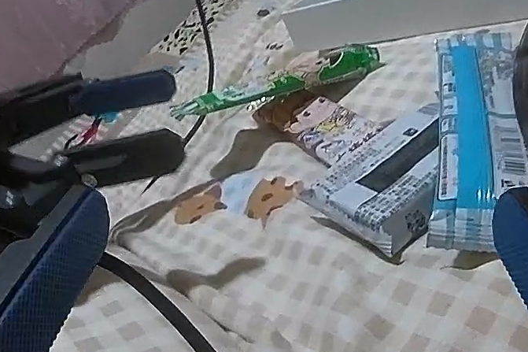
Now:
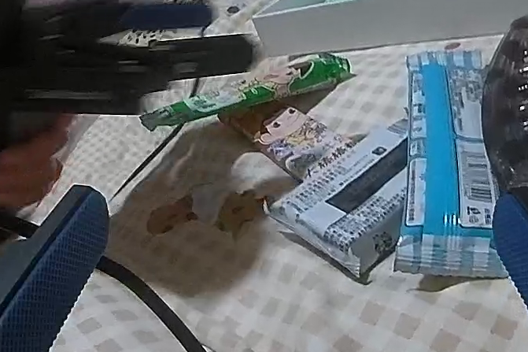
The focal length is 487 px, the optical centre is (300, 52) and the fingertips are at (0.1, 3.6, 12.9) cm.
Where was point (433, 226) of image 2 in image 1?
[466, 200]
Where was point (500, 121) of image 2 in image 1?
out of view
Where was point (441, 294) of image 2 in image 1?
[475, 271]
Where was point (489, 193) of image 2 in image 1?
[523, 166]
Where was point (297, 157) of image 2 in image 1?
[327, 144]
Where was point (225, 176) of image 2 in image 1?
[255, 166]
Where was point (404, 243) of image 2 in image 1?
[437, 218]
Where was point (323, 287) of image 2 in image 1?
[353, 268]
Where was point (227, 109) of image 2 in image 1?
[256, 98]
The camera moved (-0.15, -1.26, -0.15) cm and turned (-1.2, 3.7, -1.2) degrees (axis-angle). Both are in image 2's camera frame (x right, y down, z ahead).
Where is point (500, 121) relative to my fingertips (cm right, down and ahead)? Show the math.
Match in image 1: out of view, so can't triangulate
Depth by eye ≈ 18.3 cm
Right of the camera ≈ 8.0 cm
Down from the camera ≈ 2.8 cm
From the fingertips = (right, down, depth) - fingertips = (8.0, 2.8, 18.3) - (0.1, 3.6, 12.9) = (7.9, -0.8, 5.4) cm
Between the fingers? no
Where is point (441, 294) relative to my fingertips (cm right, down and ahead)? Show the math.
Match in image 1: (475, 271)
Lens distortion: too large to triangulate
Depth by eye ≈ 14.0 cm
Right of the camera ≈ 4.6 cm
Down from the camera ≈ 7.9 cm
From the fingertips = (right, down, depth) - fingertips = (4.6, 7.9, 14.0) - (0.1, 3.6, 12.9) = (4.5, 4.3, 1.1) cm
Between the fingers? no
